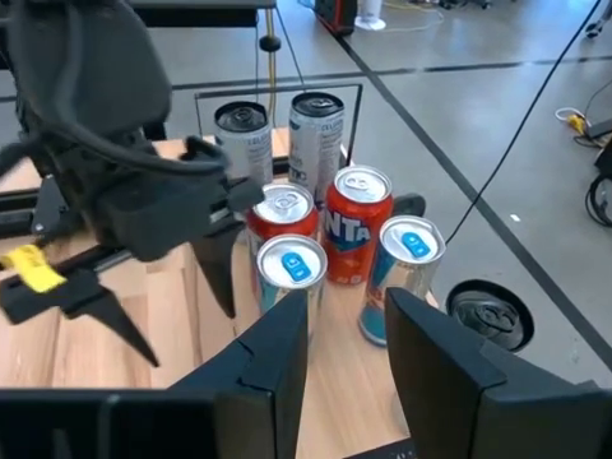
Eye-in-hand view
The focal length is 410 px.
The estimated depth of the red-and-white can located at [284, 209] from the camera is 36 centimetres.
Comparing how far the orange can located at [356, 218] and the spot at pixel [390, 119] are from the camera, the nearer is the orange can located at [356, 218].
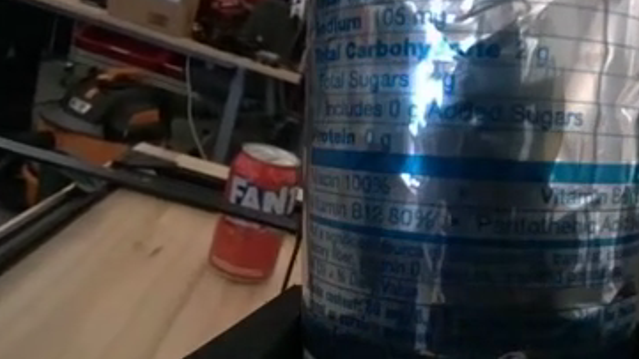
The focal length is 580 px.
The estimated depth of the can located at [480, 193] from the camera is 7 centimetres.
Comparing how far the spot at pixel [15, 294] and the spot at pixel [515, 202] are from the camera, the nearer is the spot at pixel [515, 202].
